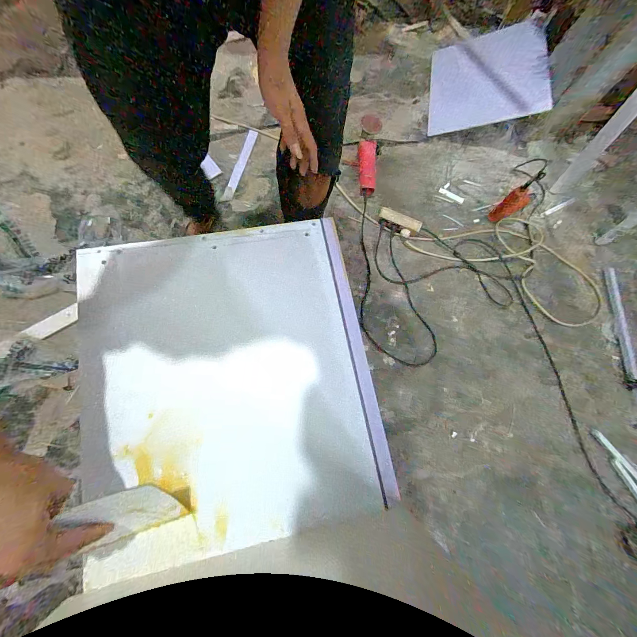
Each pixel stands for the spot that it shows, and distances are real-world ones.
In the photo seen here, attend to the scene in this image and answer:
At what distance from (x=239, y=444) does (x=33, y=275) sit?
995mm

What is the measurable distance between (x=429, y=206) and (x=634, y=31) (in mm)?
838

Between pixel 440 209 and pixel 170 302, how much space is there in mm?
1107

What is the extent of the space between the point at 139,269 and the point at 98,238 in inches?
29.79

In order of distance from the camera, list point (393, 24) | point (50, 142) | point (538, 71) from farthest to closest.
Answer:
point (393, 24), point (538, 71), point (50, 142)

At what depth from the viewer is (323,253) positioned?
426 millimetres

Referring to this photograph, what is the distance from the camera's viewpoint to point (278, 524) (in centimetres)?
33.9

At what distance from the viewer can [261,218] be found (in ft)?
3.308

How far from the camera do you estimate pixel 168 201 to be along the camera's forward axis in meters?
0.960

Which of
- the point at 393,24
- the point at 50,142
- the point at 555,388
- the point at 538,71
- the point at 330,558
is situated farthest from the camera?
the point at 393,24

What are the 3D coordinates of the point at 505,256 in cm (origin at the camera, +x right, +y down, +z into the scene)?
(72.1, -23.9, 103.8)

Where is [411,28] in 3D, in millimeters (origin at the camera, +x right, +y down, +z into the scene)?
(443, -1383, 1288)

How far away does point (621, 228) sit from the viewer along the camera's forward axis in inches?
40.56

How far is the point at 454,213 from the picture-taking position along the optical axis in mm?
1102

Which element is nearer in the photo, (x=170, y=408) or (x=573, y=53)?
(x=170, y=408)

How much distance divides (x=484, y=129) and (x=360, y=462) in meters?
1.481

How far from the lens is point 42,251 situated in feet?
2.931

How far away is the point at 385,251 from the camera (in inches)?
38.73

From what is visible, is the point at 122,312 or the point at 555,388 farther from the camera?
the point at 555,388

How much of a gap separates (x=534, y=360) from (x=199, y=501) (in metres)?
1.051

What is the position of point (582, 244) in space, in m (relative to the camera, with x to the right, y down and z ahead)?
(1.035, -0.289, 1.058)

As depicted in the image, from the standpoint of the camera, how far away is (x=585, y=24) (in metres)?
1.024

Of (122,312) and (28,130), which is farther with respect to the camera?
(28,130)
